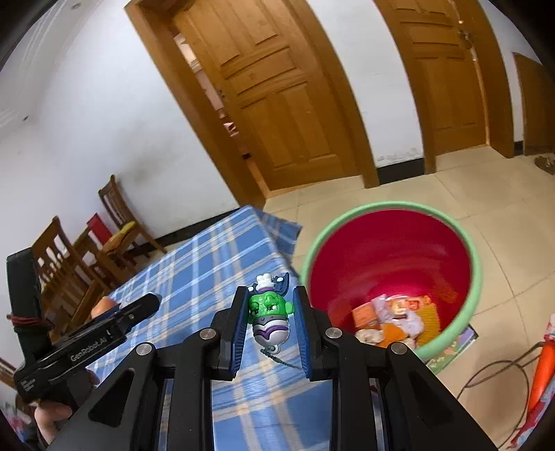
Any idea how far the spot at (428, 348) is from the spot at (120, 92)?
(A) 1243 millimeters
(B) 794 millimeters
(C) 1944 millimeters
C

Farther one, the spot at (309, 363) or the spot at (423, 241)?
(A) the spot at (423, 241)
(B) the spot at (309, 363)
A

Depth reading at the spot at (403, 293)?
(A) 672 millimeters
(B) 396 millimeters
B

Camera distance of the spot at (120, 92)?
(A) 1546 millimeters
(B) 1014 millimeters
B

